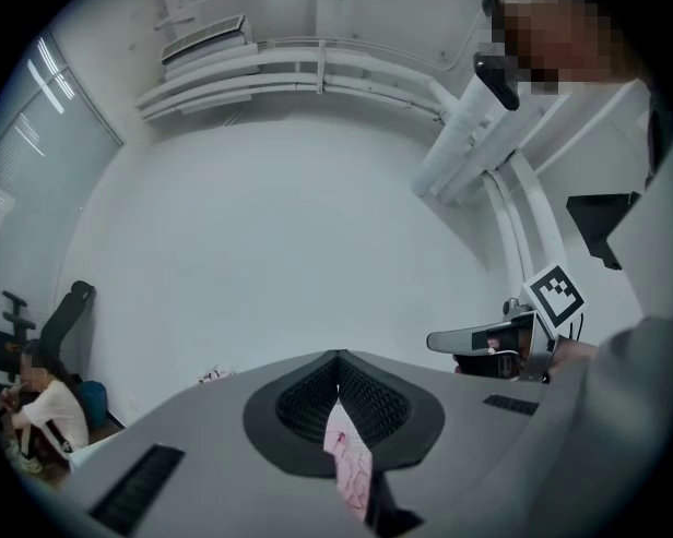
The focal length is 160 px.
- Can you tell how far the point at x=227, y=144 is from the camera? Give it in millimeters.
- 954 mm.
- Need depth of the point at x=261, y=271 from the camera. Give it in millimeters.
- 710 mm.
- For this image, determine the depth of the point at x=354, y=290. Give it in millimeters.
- 720 mm.
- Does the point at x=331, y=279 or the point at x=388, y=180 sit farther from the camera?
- The point at x=388, y=180.
